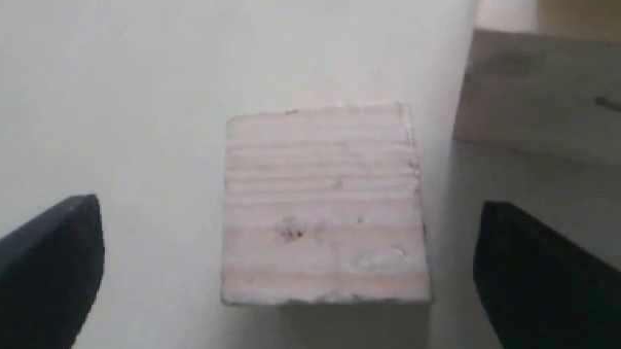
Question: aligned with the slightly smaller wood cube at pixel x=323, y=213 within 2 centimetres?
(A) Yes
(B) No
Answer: A

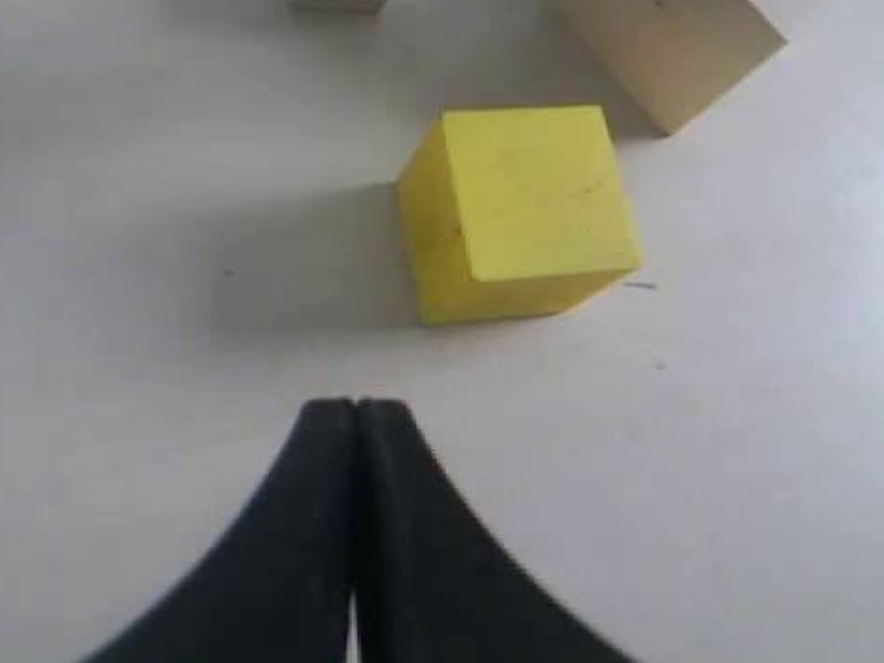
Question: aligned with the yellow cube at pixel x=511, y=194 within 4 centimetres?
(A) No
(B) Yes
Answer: A

